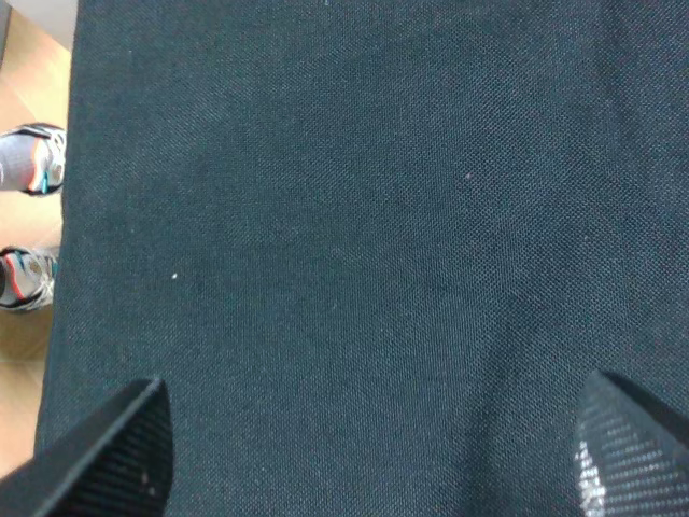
- Check which of the surface at (x=665, y=299) and the wooden floor at (x=32, y=75) is farther from the camera.
- The wooden floor at (x=32, y=75) lies farther out.
- What's the camera's distance to the surface at (x=115, y=152)?
- Roughly 378 mm.
- Judge whether the surface at (x=298, y=303) lies more than 800 mm away from the camera. Yes or no?
- no
- Tell me how much more distant the surface at (x=6, y=256) is than the surface at (x=81, y=43).
- Roughly 655 mm farther from the camera.
- Estimate depth: the surface at (x=526, y=126).
- The depth is 351 mm.
- Give me the depth of the surface at (x=64, y=376).
- Maybe 362 mm.
- Taking depth into account, what's the distance between the wooden floor at (x=32, y=75) and the surface at (x=81, y=43)?
- Around 1058 mm.
- So how far is the surface at (x=526, y=126) from the surface at (x=115, y=152)?
- Straight line: 231 mm.
